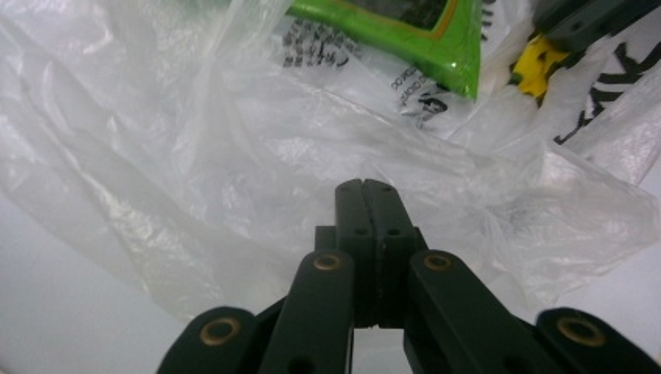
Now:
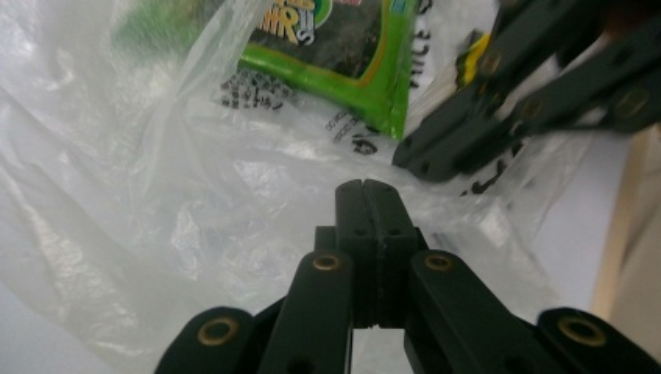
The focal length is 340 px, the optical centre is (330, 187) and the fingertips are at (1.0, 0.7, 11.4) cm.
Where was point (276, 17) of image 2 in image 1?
out of view
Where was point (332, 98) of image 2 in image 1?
[400, 52]
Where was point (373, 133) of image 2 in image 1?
[443, 90]
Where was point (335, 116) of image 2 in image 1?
[404, 73]
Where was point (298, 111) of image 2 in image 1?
[365, 67]
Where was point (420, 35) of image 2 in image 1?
out of view
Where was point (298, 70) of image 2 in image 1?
[362, 21]
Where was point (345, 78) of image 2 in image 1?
[415, 29]
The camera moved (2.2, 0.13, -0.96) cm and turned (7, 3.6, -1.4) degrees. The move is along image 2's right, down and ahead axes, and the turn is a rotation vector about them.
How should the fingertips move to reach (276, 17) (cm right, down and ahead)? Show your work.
Match in image 1: out of view, so can't triangulate
Depth by eye ≈ 16.5 cm
Right of the camera = (x - centre x) · depth / focal length = (276 - 330) · 16.5 / 340 = -2.6 cm
Down from the camera = (y - centre y) · depth / focal length = (17 - 187) · 16.5 / 340 = -8.2 cm
Offset = (right, down, depth) - fingertips = (-2.6, -8.2, 16.5) - (1.0, 0.7, 11.4) = (-3.6, -8.9, 5.1) cm
Between the fingers? no
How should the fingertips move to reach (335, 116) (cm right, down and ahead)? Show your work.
Match in image 1: (404, 73)
Lens distortion: small
With the camera's turn undone = (404, 73) rotated by (-7, -3.6, 1.4) degrees = (382, 120)
Disparity in x = 382 - 335 = 47 px
Pixels from centre = 382 - 330 = 52 px
Depth = (focal length · move right - pixels from centre · move ahead) / disparity = (340 · 2.2 - 52 · (-0.96)) / 47 = (748 - (-49.92)) / 47 = 797.92 / 47 = 17.0 cm
Right of the camera = (x - centre x) · depth / focal length = (335 - 330) · 17.0 / 340 = 0.2 cm
Down from the camera = (y - centre y) · depth / focal length = (116 - 187) · 17.0 / 340 = -3.5 cm
Offset = (right, down, depth) - fingertips = (0.2, -3.5, 17.0) - (1.0, 0.7, 11.4) = (-0.8, -4.2, 5.6) cm
Between the fingers? no
